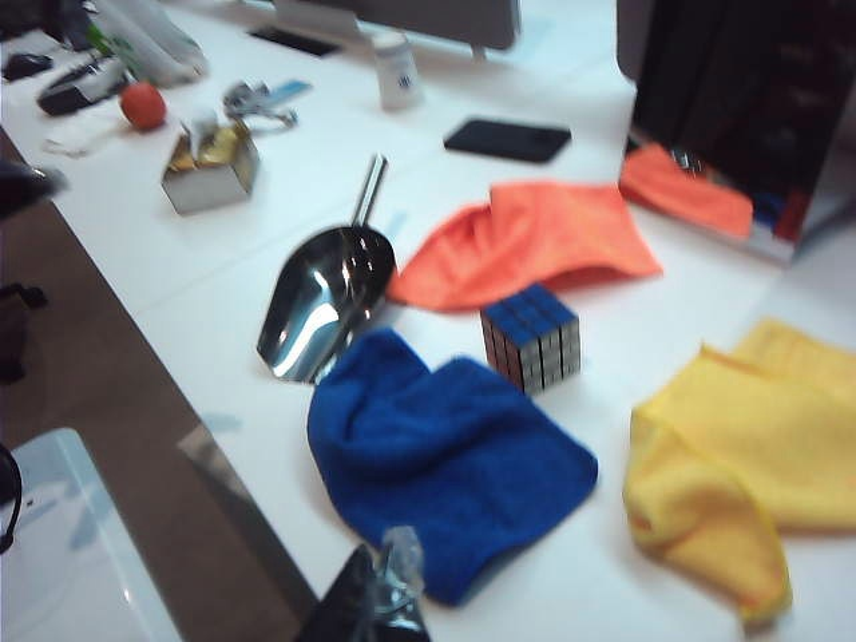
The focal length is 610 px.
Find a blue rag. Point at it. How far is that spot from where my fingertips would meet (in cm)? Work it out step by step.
Where the fingertips would meet: at (378, 555), depth ≈ 9.6 cm
Blue rag: at (440, 463), depth ≈ 43.8 cm
Forward = object depth - fingertip depth = 43.8 - 9.6 = 34.2 cm
Right of the fingertips ≈ 1.3 cm
Down from the fingertips ≈ 6.7 cm
Total distance = sqrt(forward^2 + right^2 + down^2) = sqrt(34.2^2 + 1.3^2 + 6.7^2) = 34.9 cm
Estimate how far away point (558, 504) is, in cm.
41.2
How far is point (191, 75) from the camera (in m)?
1.274
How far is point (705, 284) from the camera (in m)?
0.555
